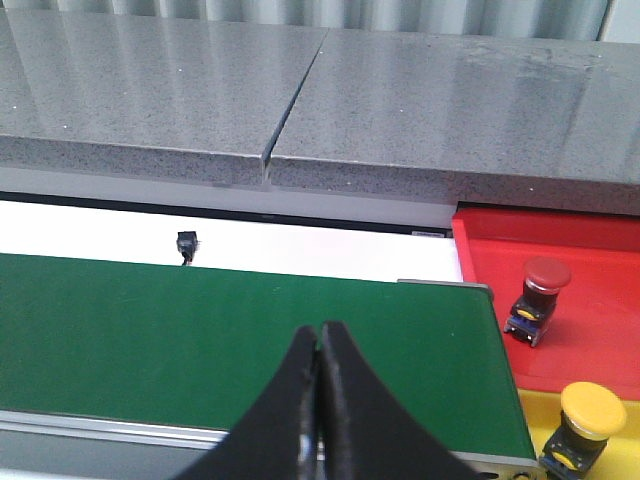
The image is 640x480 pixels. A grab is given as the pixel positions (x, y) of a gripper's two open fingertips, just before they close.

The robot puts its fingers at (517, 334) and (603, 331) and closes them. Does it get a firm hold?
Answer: No

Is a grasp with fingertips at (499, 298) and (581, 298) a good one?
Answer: Yes

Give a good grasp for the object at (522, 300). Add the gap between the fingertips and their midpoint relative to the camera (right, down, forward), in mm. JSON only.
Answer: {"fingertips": [[503, 284], [574, 309]], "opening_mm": 59, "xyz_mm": [194, 60, 436]}

